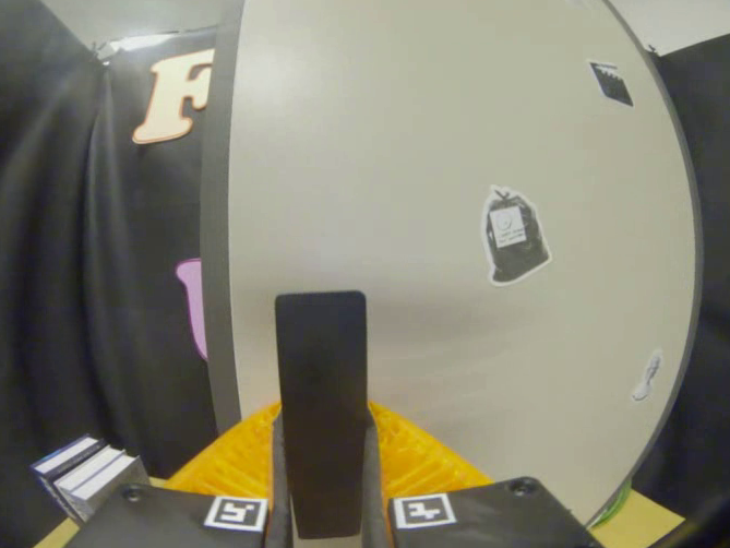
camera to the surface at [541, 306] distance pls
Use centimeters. about 15.9 cm
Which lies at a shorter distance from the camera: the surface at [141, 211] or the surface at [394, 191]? the surface at [394, 191]
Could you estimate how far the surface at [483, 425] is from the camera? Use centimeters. about 15.7 cm
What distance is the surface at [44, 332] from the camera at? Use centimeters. about 56.5 cm
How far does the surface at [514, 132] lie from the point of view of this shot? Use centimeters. about 15.4 cm
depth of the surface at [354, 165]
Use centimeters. about 14.7 cm
